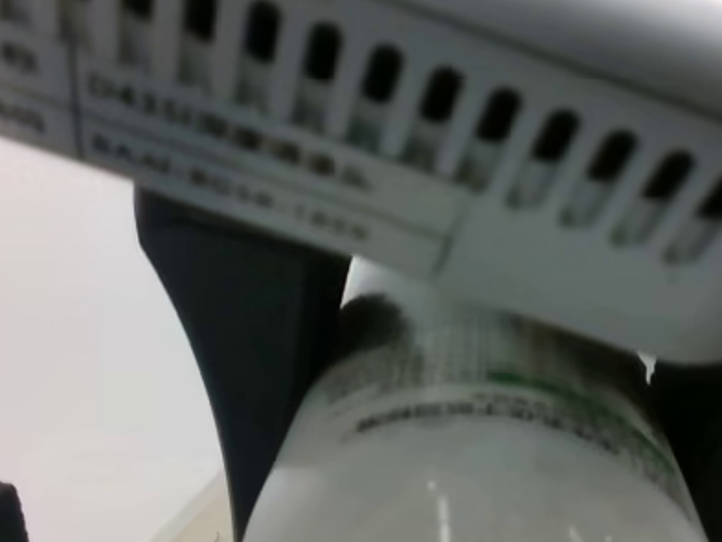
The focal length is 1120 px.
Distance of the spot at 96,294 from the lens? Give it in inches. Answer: roughly 16.5 inches
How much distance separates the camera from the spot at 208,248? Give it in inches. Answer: roughly 4.8 inches
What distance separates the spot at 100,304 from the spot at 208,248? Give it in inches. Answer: roughly 12.0 inches
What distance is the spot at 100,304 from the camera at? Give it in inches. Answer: roughly 16.4 inches
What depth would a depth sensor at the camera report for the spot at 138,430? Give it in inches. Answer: roughly 15.7 inches
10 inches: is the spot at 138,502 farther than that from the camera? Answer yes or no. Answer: yes
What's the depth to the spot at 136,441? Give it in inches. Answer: roughly 15.6 inches
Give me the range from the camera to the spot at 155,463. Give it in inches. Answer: roughly 15.5 inches
